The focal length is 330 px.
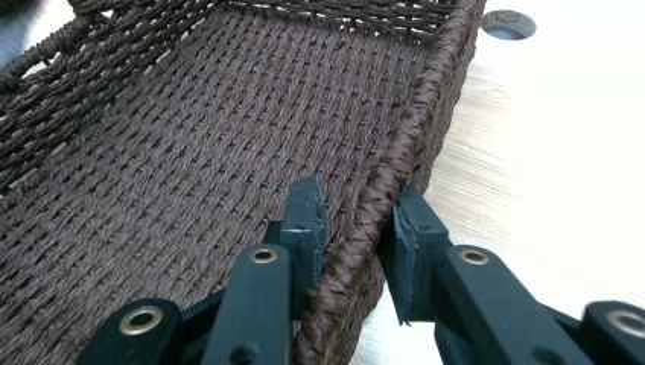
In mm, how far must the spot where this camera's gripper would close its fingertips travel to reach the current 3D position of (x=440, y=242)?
43

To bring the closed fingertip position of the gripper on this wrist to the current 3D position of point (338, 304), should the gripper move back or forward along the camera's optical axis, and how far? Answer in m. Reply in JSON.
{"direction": "back", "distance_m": 0.039}

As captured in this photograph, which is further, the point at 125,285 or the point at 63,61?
the point at 63,61

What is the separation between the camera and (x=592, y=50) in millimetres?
281

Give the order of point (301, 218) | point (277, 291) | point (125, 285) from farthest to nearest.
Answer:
point (125, 285) > point (301, 218) > point (277, 291)

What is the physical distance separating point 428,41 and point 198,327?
26.8 cm

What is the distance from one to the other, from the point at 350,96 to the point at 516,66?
5.93 inches

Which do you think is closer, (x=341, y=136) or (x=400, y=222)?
(x=400, y=222)

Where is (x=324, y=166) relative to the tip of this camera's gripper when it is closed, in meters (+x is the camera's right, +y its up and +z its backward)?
(-0.007, 0.017, -0.104)

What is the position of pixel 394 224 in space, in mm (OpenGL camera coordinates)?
(19, -11, -85)

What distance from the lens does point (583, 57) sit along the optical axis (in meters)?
0.278

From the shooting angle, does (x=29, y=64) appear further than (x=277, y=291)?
Yes

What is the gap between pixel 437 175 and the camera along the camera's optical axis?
8.83 inches

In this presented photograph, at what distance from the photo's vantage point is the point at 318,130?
0.235m

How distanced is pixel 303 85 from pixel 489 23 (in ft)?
0.649

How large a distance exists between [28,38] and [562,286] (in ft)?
1.701

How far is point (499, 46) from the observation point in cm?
29.3

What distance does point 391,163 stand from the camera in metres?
0.094

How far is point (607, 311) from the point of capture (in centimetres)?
5.6

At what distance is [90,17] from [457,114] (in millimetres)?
280

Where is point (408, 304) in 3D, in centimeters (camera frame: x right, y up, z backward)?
(2.1, -2.9, -7.9)

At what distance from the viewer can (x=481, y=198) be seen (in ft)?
0.699

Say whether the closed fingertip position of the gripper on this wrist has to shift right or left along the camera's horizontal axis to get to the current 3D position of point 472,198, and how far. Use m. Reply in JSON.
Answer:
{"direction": "right", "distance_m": 0.088}

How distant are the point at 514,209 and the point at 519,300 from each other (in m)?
0.174

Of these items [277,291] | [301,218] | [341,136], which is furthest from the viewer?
[341,136]

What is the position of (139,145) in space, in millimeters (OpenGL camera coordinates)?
(-136, 27, -244)

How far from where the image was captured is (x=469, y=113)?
25.3 cm
